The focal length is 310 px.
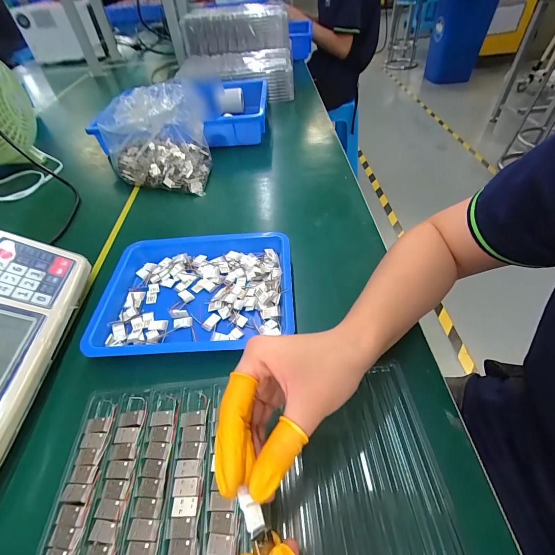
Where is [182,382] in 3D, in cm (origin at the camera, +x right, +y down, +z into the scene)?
(-9.2, 10.2, 29.9)

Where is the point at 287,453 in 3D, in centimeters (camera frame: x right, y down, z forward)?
(0.5, 9.9, 17.3)

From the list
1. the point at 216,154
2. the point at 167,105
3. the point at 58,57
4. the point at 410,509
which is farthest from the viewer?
the point at 58,57

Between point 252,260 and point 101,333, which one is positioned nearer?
point 101,333

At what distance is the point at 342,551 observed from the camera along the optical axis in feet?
0.70

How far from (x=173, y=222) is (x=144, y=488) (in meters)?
0.42

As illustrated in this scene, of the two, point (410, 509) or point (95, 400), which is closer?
point (410, 509)

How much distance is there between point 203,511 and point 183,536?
18 millimetres

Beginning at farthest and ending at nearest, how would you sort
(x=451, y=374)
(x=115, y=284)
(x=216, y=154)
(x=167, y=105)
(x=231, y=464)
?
(x=451, y=374) → (x=216, y=154) → (x=167, y=105) → (x=115, y=284) → (x=231, y=464)

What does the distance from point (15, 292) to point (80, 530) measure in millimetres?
233

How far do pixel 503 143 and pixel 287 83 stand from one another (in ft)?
6.22

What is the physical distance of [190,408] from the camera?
275 millimetres

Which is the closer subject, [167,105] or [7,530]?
[7,530]

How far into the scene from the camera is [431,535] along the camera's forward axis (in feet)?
0.70

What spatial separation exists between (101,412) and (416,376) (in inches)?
11.39

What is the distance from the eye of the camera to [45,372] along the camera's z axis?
0.30m

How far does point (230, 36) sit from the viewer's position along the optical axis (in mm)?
905

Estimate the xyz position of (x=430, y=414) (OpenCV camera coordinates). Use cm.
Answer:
(13.1, 11.7, 26.4)

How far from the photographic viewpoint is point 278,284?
1.137ft

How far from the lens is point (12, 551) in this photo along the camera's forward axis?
22.7 centimetres

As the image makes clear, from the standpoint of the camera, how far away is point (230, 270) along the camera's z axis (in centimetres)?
38.9

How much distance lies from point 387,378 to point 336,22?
150.1 centimetres

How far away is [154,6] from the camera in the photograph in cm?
136.0
